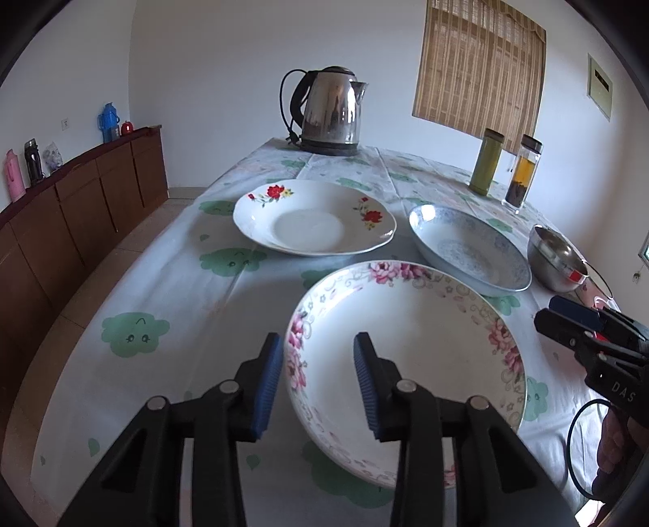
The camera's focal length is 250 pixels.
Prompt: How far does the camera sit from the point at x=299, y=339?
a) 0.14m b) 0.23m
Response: a

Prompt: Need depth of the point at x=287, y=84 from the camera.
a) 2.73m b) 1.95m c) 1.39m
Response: c

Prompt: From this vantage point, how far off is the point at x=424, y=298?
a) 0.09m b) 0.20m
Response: b

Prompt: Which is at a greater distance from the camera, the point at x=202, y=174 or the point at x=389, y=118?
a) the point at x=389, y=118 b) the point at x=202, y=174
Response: b

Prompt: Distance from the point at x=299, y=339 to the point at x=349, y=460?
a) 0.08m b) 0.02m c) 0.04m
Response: a

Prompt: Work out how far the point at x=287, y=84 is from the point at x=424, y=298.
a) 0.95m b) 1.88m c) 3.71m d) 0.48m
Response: b

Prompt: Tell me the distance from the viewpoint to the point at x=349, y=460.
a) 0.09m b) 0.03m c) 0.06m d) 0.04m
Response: a

